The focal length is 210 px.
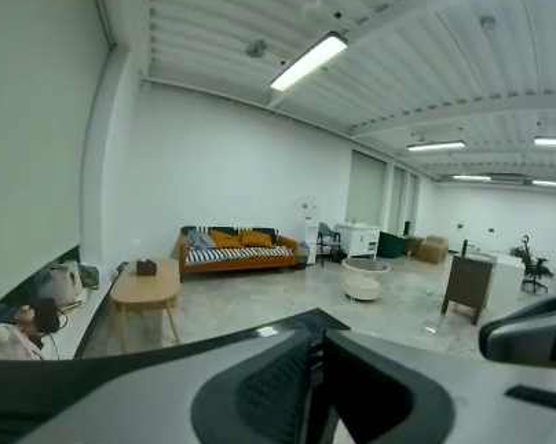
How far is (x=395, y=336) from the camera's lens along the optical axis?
5.382 feet

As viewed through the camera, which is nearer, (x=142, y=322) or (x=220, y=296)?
(x=142, y=322)

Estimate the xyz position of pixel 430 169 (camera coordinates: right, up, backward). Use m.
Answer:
(4.430, 1.619, -5.068)

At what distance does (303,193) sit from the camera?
4.118 metres

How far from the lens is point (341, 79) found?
8.301 feet

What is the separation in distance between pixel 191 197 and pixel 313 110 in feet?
8.996

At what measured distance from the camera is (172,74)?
2.670 m

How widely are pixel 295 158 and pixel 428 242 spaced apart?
4212 mm

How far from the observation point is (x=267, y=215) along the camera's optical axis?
3.841m

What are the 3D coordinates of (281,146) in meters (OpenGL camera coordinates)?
(0.040, 1.410, -3.785)

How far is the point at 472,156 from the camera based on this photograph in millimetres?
3675

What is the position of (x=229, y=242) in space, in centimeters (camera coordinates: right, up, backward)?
(-76.7, -31.9, -326.7)

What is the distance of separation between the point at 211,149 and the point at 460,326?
165.56 inches

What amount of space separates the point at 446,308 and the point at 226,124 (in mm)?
4210

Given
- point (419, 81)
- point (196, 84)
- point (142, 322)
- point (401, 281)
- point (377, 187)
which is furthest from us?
point (377, 187)

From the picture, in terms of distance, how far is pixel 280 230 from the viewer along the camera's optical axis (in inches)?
156.96

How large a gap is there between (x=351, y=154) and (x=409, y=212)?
2643mm

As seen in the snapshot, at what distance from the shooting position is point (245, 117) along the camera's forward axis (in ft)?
11.228

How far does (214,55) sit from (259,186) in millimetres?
2132

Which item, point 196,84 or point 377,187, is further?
point 377,187

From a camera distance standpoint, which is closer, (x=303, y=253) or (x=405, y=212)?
(x=303, y=253)

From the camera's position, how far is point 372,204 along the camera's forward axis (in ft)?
17.175

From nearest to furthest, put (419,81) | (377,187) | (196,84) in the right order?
(419,81) → (196,84) → (377,187)
